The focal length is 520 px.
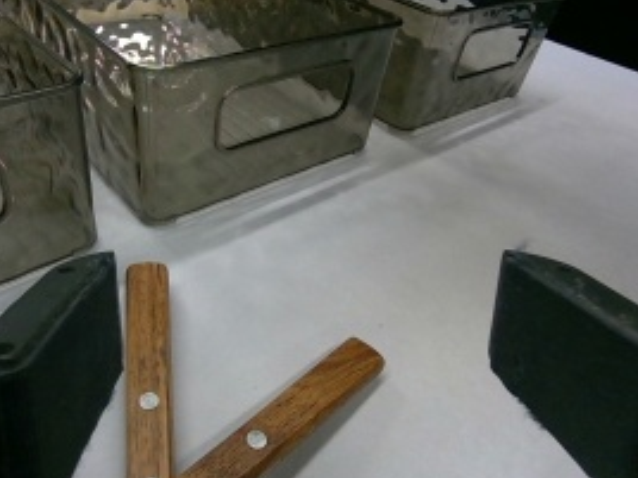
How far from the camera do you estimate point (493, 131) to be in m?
0.370

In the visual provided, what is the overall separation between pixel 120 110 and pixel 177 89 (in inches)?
1.16

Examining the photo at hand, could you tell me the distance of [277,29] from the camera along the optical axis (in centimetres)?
34.5

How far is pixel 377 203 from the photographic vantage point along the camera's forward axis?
10.99 inches

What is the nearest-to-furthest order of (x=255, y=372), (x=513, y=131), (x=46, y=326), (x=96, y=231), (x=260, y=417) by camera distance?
(x=46, y=326) < (x=260, y=417) < (x=255, y=372) < (x=96, y=231) < (x=513, y=131)

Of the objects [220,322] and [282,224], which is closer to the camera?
[220,322]

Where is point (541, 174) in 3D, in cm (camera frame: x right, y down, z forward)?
(13.6, -3.9, 33.3)

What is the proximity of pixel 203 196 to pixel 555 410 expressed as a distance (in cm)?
18.6

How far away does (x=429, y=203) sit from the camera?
28.7 cm

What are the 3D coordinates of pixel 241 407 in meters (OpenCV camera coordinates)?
(-0.026, 0.057, 0.172)

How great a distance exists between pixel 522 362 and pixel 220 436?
0.346 feet

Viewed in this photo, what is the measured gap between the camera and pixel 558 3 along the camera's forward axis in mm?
379

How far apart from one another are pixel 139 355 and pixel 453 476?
0.108m

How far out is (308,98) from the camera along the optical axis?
1.111ft

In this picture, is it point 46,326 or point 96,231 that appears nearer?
point 46,326

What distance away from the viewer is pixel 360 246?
249mm

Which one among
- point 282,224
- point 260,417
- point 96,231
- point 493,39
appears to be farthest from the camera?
point 493,39

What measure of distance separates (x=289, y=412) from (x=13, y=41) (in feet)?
0.609

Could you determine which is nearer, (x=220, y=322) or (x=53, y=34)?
(x=220, y=322)

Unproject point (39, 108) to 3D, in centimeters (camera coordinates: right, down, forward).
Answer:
(-9.2, -4.3, 16.1)

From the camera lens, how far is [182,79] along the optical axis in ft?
0.636

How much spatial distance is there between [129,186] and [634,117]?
0.393 m

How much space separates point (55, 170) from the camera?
0.589 feet
